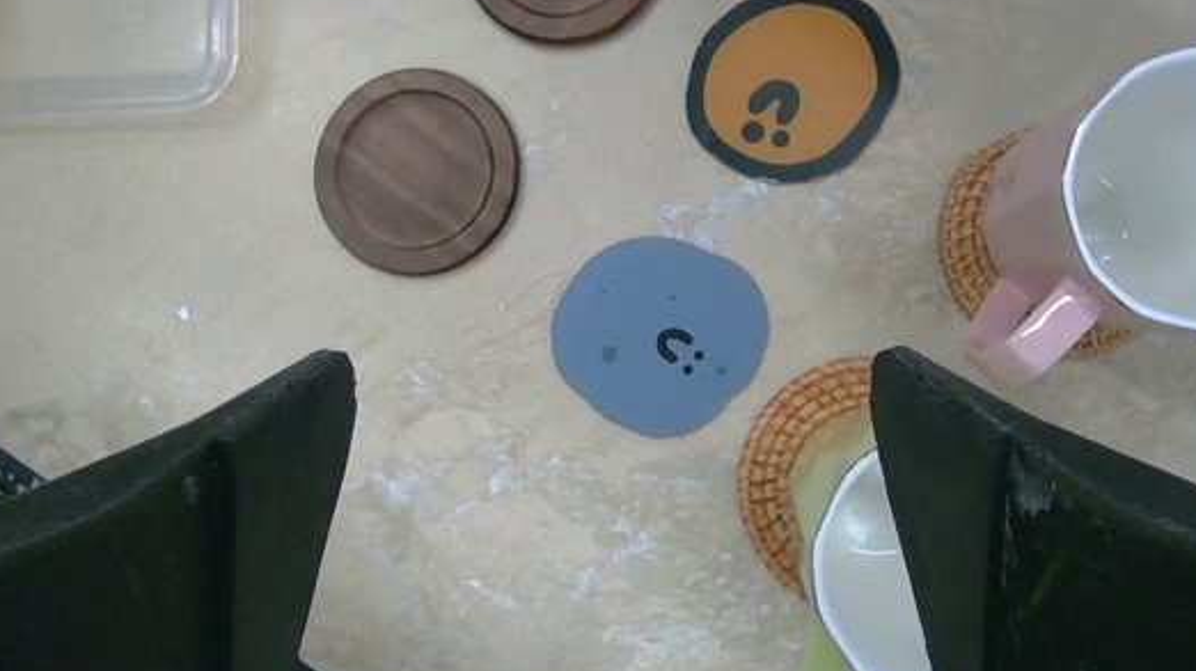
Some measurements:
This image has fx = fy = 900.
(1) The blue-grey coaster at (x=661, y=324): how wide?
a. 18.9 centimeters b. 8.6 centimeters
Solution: b
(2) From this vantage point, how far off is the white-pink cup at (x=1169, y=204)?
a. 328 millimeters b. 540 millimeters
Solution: a
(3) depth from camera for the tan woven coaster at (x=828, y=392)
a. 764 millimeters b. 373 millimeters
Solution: b
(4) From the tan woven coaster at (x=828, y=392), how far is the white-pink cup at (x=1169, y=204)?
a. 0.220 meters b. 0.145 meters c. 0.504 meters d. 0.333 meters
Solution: b
